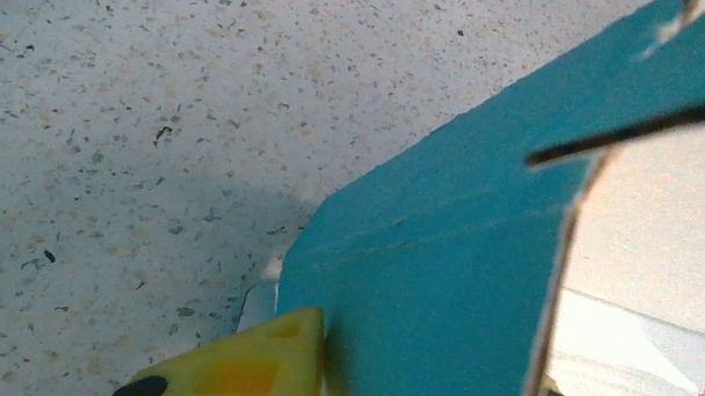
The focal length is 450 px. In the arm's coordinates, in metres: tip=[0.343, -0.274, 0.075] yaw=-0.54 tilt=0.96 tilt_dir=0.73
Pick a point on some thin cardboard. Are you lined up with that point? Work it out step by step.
Thin cardboard: pixel (433, 261)
Spot straight below the gripper: (340, 334)
Error right in the picture: about -0.001 m
Error up in the picture: about 0.008 m
Picture right, in the arm's axes = (cos(yaw), sin(yaw)) = (cos(-0.54), sin(-0.54)) = (0.858, -0.514)
Picture up, in the arm's axes = (-sin(yaw), cos(yaw)) = (0.514, 0.858)
Move = error right * picture right + error up * picture up = -0.001 * (0.858, -0.514) + 0.008 * (0.514, 0.858) = (0.003, 0.007) m
New position = tip + move = (0.343, -0.274) + (0.003, 0.007) = (0.346, -0.267) m
Length of the move = sqrt(0.003^2 + 0.007^2) = 0.008 m
Lined up (within 0.02 m)? 0.008 < 0.02, so yes
